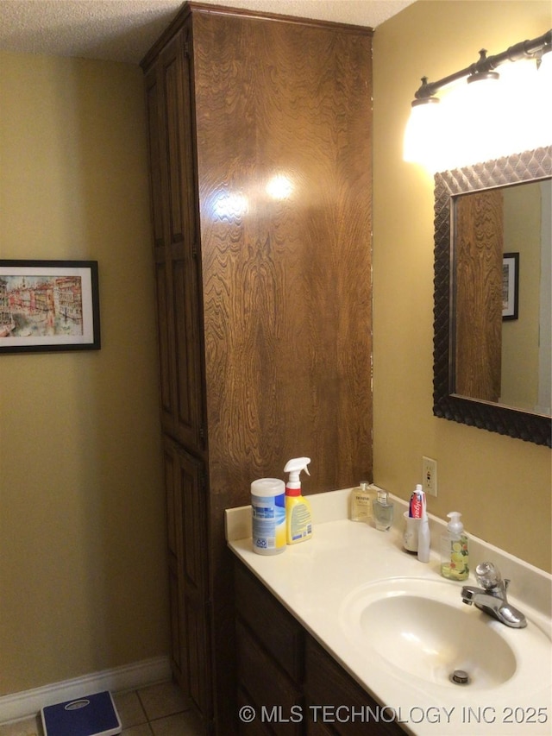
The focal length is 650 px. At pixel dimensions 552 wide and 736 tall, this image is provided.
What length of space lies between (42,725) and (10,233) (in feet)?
5.80

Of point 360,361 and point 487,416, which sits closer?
point 487,416

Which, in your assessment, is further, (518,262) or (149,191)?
(149,191)

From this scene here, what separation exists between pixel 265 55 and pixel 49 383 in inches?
52.3

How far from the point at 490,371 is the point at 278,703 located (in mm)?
1004

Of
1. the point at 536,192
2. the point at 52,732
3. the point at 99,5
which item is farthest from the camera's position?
the point at 52,732

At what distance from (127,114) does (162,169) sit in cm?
36

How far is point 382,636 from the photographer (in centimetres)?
155

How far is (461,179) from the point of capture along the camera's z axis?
65.2 inches

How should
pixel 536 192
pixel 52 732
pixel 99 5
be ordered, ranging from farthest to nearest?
pixel 52 732, pixel 99 5, pixel 536 192

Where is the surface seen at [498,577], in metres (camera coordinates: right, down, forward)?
(0.52, 0.48, 1.50)

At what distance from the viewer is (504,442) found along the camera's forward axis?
5.21 ft

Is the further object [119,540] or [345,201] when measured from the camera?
[119,540]

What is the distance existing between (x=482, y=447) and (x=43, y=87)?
6.16 feet

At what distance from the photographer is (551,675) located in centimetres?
127

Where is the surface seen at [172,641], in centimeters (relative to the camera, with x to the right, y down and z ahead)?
(-40, 107, 253)

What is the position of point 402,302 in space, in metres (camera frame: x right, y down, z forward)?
(0.38, -0.20, 1.95)

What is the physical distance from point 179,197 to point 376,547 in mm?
1212

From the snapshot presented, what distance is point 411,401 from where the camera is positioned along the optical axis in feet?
6.37

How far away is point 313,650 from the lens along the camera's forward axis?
4.83 feet

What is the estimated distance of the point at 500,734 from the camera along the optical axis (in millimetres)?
1107

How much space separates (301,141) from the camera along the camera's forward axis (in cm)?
196

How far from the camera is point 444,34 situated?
171 cm
